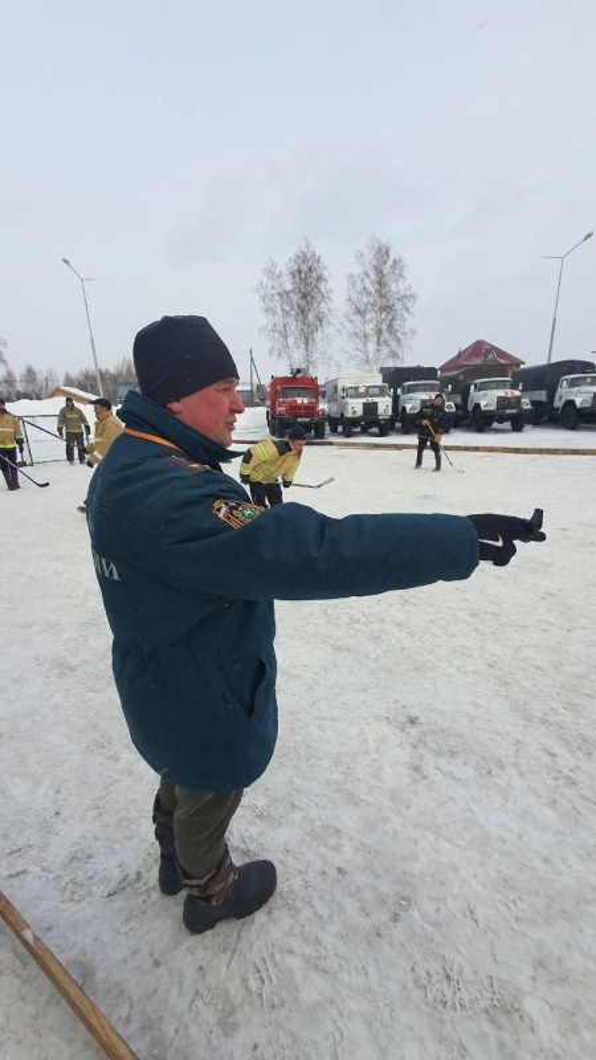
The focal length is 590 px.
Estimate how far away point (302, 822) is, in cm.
268.5
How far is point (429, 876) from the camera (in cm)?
240.2
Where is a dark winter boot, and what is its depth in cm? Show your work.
Location: (166, 851)
Edge pixels: (158, 791), (172, 893)
Size in the image = sqrt((172 - 158)**2 + (893 - 791)**2) = 103 px
Real size ~ 40.6 cm
Distance = focal length * real size / size in the image = 590 * 40.6 / 103 = 232.6 cm
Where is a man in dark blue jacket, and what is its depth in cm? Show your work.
Location: (225, 598)
Edge pixels: (209, 926), (215, 333)
Size in the image = sqrt((215 - 209)**2 + (926 - 333)**2) = 593 px
Real size ~ 172.1 cm
Distance = focal length * real size / size in the image = 590 * 172.1 / 593 = 171.2 cm
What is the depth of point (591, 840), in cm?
254.7
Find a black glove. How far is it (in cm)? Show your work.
Location: (505, 535)
Edge pixels: (480, 541), (541, 526)
Size in the image = sqrt((541 - 480)**2 + (541 - 526)**2) = 63 px
Real size ~ 17.0 cm
Distance = focal length * real size / size in the image = 590 * 17.0 / 63 = 159.2 cm
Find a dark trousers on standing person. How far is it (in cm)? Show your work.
Location: (200, 834)
Edge pixels: (187, 787), (219, 895)
Size in the image = sqrt((219 - 187)**2 + (895 - 787)**2) = 113 px
Real size ~ 38.6 cm
Distance = focal length * real size / size in the image = 590 * 38.6 / 113 = 201.5 cm
